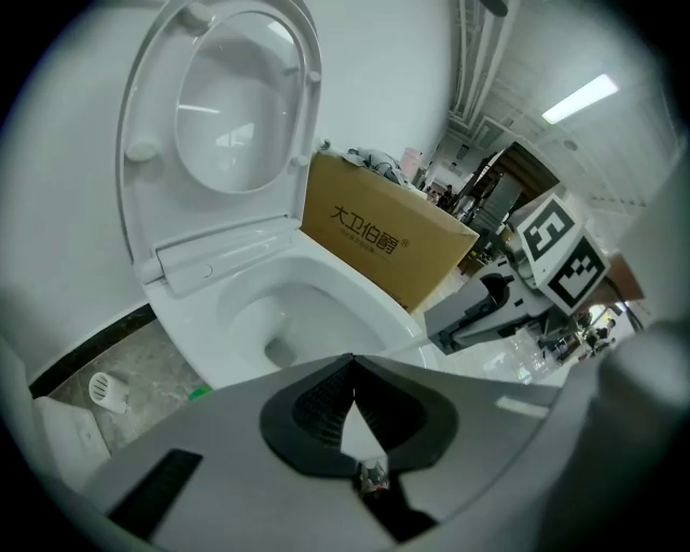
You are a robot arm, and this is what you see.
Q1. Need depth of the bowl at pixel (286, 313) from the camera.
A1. The bowl at pixel (286, 313) sits 17.4 inches from the camera.

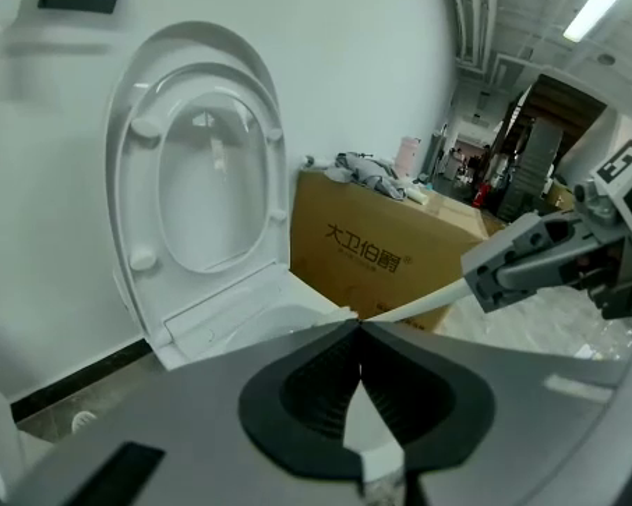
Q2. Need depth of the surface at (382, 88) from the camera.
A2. The surface at (382, 88) sits 40.1 inches from the camera.

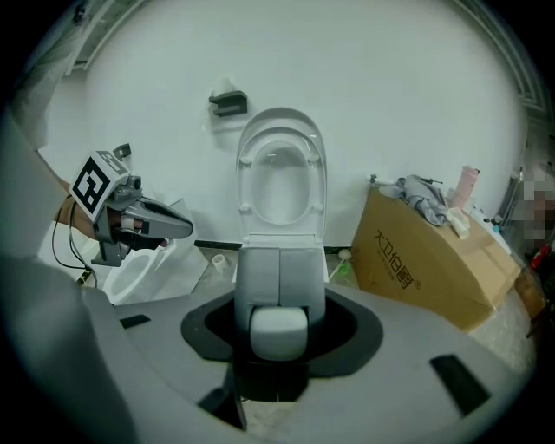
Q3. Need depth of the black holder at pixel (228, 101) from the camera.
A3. The black holder at pixel (228, 101) sits 19.2 inches from the camera.

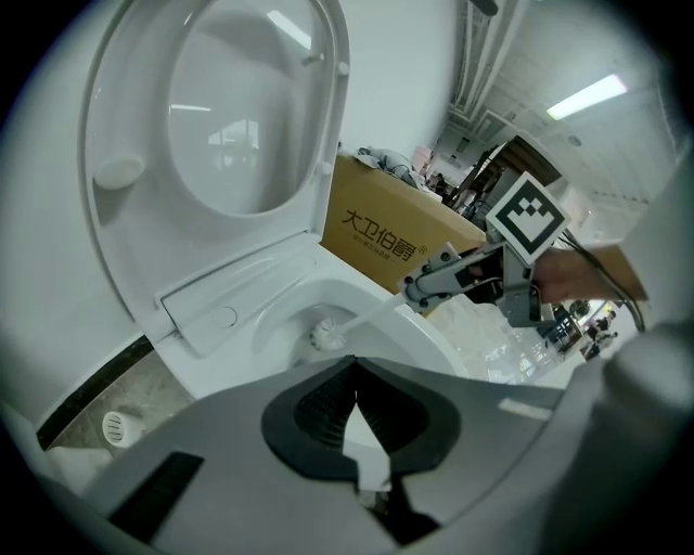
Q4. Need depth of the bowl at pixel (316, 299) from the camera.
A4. The bowl at pixel (316, 299) sits 14.3 inches from the camera.

